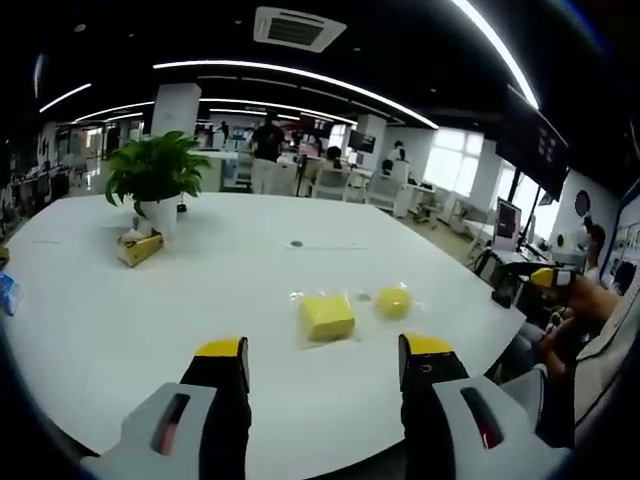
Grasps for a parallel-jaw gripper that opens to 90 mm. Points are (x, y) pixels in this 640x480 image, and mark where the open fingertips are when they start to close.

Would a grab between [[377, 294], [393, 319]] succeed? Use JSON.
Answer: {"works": true}

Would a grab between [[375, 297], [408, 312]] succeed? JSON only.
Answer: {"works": true}

